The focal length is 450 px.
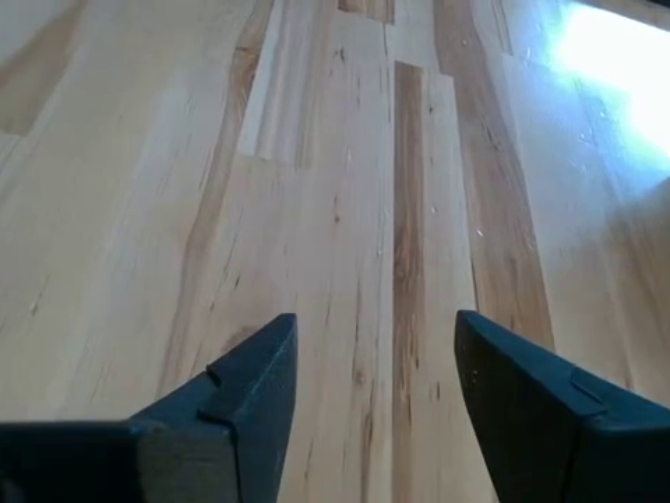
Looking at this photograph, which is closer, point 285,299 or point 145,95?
point 285,299

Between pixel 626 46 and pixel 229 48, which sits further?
pixel 626 46

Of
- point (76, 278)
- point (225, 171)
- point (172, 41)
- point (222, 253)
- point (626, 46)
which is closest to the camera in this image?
point (76, 278)

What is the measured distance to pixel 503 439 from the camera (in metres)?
0.080

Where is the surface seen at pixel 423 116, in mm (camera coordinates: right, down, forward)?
(57, -86, 290)

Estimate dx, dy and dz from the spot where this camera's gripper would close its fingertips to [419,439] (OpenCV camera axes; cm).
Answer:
(2.4, 6.0, 7.9)

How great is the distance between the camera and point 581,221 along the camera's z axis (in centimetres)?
27.9

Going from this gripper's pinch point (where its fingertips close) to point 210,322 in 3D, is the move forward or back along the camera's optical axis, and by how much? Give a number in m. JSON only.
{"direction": "forward", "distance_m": 0.081}

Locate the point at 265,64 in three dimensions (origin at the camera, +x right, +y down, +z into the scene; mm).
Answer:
(-42, -114, 276)

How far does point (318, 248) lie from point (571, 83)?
0.272 meters

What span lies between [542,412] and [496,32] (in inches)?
14.64

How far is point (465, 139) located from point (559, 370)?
0.785ft

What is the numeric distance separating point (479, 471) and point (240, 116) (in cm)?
21.1

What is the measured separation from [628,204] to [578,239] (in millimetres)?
62

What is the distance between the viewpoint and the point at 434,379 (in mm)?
203

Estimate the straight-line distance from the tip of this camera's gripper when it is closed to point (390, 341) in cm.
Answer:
10.1

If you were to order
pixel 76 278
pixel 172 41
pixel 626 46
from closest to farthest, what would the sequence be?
1. pixel 76 278
2. pixel 172 41
3. pixel 626 46

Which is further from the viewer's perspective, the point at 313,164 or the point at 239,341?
the point at 313,164

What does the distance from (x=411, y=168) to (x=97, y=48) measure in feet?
0.614

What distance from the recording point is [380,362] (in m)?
0.200

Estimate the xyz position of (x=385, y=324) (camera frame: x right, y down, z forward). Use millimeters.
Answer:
(24, 34, 210)

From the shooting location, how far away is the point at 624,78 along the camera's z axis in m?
0.381

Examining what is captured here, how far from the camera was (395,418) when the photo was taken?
19.0cm

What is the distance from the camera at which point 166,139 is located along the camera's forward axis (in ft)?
0.757

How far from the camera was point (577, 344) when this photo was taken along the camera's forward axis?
0.232 meters

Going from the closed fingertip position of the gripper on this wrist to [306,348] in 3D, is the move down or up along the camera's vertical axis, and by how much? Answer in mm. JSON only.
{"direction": "down", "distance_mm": 23}

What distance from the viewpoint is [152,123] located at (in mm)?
233
